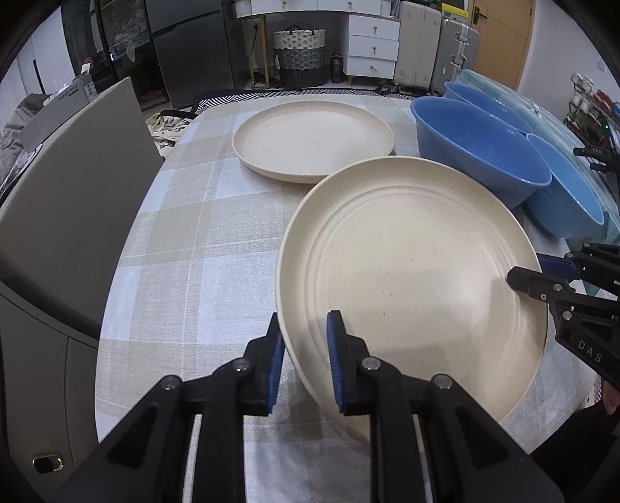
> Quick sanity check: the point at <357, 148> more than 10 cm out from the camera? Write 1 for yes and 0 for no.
1
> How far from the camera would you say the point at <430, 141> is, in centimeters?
Depth: 16.8 cm.
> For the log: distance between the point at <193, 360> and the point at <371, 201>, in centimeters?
About 18.0 cm apart.
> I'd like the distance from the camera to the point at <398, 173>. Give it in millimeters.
The point at <398, 173> sits about 171 mm away.
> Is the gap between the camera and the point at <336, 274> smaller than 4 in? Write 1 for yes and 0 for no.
0
